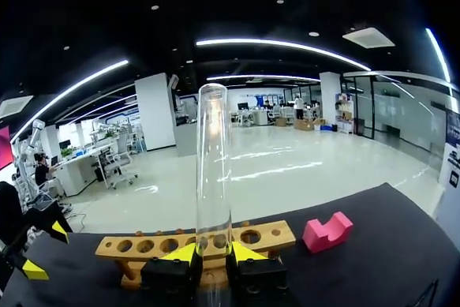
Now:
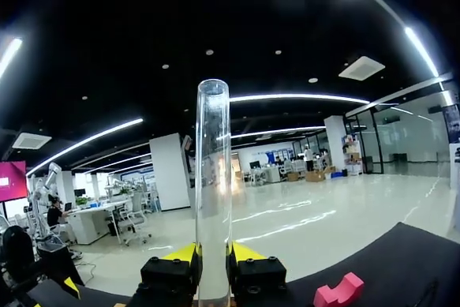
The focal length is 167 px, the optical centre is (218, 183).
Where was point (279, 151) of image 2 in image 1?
[269, 96]
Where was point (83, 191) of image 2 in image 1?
[68, 142]
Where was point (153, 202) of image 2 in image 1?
[138, 142]
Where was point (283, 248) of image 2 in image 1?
[270, 189]
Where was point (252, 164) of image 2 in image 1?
[240, 105]
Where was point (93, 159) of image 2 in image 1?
[77, 108]
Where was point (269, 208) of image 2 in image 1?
[256, 150]
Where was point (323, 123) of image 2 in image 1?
[318, 76]
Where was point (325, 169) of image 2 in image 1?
[315, 120]
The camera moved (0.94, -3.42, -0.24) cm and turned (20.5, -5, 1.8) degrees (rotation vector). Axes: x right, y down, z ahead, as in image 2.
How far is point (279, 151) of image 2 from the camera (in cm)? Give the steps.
Match in image 1: (269, 96)
Lens distortion: too large to triangulate
Estimated depth: about 565.0 cm
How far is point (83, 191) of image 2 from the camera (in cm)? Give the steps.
Match in image 1: (68, 142)
Lens distortion: too large to triangulate
Estimated depth: about 476.2 cm
